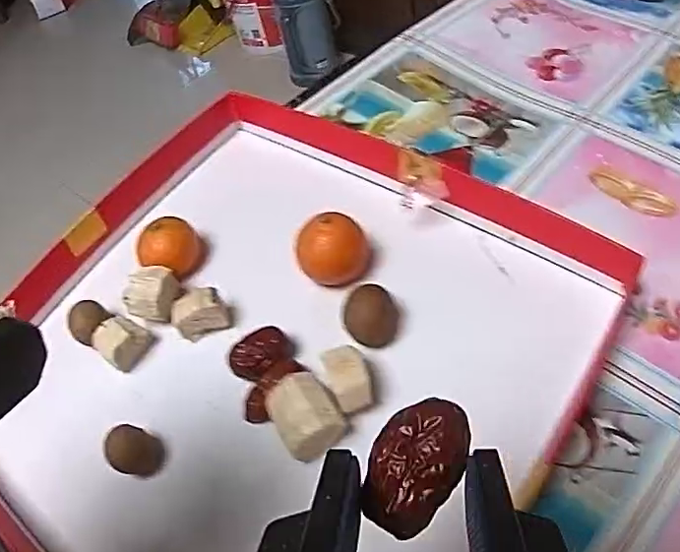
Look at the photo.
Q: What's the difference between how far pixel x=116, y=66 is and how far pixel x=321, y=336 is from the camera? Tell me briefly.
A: Close to 73.4 inches.
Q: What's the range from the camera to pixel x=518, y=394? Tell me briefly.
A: That's 9.5 inches.
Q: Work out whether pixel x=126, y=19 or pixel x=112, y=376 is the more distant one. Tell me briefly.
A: Pixel x=126, y=19 sits farther back.
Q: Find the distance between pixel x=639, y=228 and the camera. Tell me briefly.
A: Around 11.4 inches.
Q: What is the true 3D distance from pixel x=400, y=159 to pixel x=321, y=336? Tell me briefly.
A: 4.0 inches or so.
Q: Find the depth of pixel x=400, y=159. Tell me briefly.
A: Maybe 12.1 inches.
